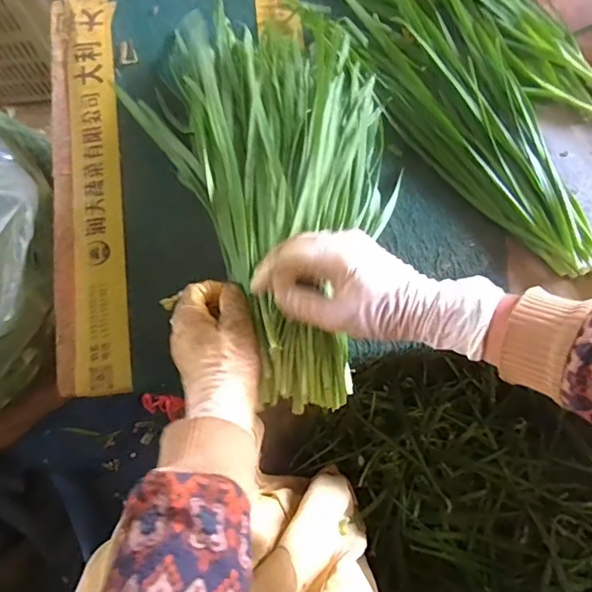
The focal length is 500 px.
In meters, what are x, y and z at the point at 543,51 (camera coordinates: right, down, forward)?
(0.282, -0.279, 0.567)

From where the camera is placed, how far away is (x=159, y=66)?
1.863ft

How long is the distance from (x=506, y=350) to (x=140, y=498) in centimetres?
24.3

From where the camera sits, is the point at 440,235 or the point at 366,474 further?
the point at 366,474

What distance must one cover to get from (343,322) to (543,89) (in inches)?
16.04

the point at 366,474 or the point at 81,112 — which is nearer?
the point at 81,112

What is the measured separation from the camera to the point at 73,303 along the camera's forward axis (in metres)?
0.498

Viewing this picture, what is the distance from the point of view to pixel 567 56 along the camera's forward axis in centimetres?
56.3

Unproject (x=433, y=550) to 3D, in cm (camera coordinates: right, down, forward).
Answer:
(17.6, 32.5, 64.1)

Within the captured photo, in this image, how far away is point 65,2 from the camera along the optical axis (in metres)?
0.597

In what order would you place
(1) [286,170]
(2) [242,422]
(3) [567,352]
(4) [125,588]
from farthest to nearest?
(1) [286,170] > (2) [242,422] > (3) [567,352] > (4) [125,588]

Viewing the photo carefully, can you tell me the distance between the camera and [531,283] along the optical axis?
0.518 metres

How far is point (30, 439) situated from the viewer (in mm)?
685

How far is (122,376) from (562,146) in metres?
0.528

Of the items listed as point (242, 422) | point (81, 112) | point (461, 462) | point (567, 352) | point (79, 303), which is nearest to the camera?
point (567, 352)

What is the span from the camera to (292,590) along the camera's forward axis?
14.34 inches

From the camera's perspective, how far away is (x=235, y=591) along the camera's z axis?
0.263 metres

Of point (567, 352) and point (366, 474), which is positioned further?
point (366, 474)

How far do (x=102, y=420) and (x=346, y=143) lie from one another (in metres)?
0.519

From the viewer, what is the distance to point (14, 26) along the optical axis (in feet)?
2.416

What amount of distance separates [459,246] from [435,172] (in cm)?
8.8

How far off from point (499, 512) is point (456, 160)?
0.447 metres

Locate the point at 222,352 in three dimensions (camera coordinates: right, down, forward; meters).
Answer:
(-0.051, 0.039, 0.351)
